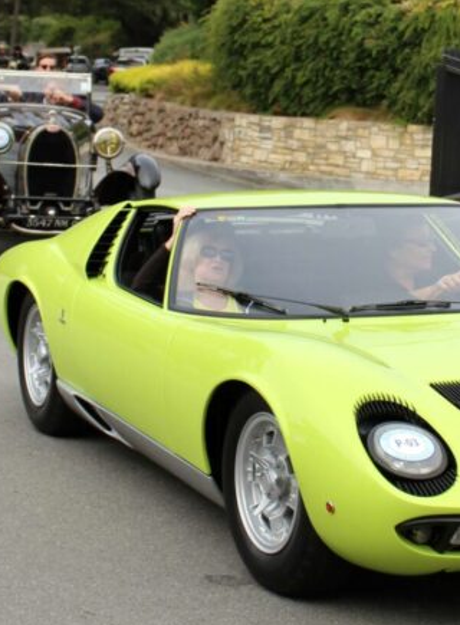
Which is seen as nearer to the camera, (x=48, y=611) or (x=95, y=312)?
(x=48, y=611)

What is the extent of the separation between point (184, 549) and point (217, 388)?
2.32 feet

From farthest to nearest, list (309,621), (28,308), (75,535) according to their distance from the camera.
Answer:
1. (28,308)
2. (75,535)
3. (309,621)

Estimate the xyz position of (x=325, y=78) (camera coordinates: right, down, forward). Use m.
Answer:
(1.64, -4.04, 27.84)

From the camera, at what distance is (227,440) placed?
18.5ft

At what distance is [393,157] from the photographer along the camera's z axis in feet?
87.0

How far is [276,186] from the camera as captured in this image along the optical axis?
90.5ft

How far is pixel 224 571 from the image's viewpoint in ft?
18.9

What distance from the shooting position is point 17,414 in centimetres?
851

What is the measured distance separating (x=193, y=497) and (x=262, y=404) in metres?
1.44

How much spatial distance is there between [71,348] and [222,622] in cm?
238

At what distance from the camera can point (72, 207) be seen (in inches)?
625

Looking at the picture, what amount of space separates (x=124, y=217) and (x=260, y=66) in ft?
71.8

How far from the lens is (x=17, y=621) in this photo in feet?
17.1

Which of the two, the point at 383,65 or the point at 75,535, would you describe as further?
the point at 383,65

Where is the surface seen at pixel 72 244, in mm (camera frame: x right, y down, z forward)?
(-750, -324, 7817)

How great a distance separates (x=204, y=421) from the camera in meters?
5.79

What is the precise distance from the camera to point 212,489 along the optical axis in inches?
231

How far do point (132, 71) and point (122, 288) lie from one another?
29.8 meters

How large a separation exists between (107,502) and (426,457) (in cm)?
221

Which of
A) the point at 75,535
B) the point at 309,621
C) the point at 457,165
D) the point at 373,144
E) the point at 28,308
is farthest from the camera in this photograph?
the point at 373,144

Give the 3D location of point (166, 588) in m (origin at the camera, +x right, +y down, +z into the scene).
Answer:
(-0.21, 0.92, 5.58)

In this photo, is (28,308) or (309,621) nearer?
(309,621)
